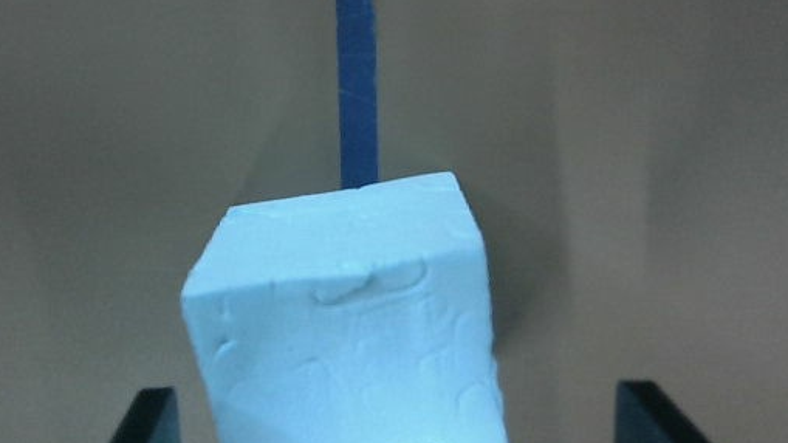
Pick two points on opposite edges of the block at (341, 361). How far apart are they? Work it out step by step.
Actual span ≈ 5.7 cm
Opposite edges: (204, 381), (492, 340)
Span in pixels = √((492 − 204)² + (381 − 340)²) = 291 px
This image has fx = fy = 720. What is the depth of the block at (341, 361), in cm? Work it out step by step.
Depth = focal length × actual span / span in pixels = 720 × 5.7 / 291 = 14.1 cm
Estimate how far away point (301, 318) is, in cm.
13.8
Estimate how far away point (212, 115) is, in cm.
18.9
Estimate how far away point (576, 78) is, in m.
0.183
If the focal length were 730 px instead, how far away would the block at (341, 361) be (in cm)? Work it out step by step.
Depth = focal length × actual span / span in pixels = 730 × 5.7 / 291 = 14.3 cm
